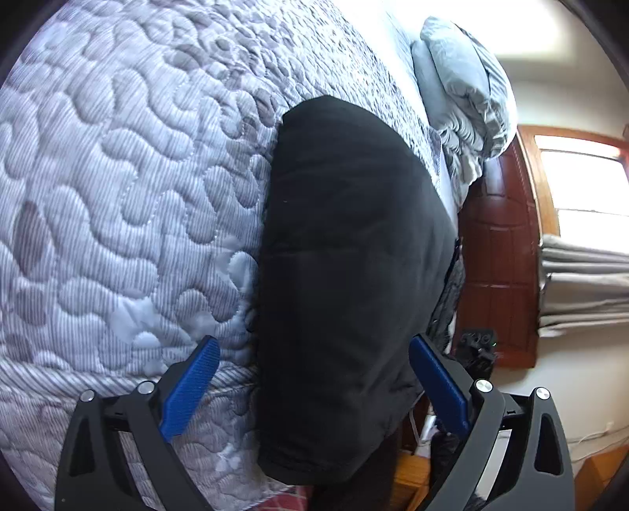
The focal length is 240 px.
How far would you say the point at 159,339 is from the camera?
0.274ft

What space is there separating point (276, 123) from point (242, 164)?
0.051 metres

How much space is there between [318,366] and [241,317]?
48 millimetres

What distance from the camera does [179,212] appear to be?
0.088m

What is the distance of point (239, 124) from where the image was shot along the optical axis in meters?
0.112

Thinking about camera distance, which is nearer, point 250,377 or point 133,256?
point 133,256

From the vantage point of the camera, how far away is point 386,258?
11.0 cm

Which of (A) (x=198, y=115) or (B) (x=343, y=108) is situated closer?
(A) (x=198, y=115)

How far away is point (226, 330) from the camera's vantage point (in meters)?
0.114

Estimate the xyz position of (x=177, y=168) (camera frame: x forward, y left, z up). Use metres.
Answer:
(0.085, 0.059, 0.042)

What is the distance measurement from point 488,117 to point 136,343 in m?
1.168

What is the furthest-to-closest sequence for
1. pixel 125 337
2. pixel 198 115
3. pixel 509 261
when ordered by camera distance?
pixel 509 261
pixel 198 115
pixel 125 337

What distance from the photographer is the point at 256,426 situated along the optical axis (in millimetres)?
128

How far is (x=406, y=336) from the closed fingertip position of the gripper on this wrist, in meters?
0.058

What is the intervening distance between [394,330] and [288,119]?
14.1 cm

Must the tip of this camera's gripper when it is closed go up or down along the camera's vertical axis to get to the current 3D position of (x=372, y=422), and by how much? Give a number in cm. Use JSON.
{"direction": "down", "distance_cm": 5.7}

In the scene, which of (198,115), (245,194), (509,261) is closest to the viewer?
(198,115)

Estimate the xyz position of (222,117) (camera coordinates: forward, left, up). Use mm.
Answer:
(102, 48, 78)

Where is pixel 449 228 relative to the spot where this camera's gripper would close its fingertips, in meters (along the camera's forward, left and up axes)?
(0.046, -0.112, 0.067)

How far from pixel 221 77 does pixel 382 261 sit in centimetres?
13.5

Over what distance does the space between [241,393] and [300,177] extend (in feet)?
0.408

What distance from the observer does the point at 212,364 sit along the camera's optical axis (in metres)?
0.096

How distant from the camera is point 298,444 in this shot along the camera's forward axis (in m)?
0.100

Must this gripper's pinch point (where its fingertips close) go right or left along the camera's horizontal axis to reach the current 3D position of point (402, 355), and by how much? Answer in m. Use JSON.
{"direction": "right", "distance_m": 0.056}

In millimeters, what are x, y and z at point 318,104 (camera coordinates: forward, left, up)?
(125, -2, 101)

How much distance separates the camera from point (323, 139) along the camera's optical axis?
118 millimetres
